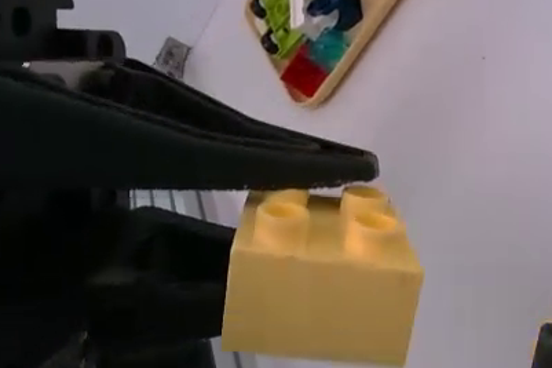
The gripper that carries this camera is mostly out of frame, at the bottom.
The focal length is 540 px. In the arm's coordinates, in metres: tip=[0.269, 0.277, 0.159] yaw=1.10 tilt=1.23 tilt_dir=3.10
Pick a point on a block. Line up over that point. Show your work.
Block: at (324, 298)
Going straight down, the gripper lands at: (315, 357)
Error right in the image ≈ 0.008 m
Error up in the image ≈ 0.008 m
Image right, in the arm's axes = (cos(yaw), sin(yaw)) = (cos(1.10), sin(1.10)) = (0.454, 0.891)
Image up, in the arm's axes = (-sin(yaw), cos(yaw)) = (-0.891, 0.454)
Move = error right × image right + error up × image up = 0.008 × (0.454, 0.891) + 0.008 × (-0.891, 0.454) = (-0.003, 0.011) m
New position = tip + move = (0.269, 0.277) + (-0.003, 0.011) = (0.266, 0.288) m
Length of the move = √((-0.003)² + 0.011²) = 0.011 m
Lined up to begin with (within 0.02 m)? 0.011 < 0.02, so yes
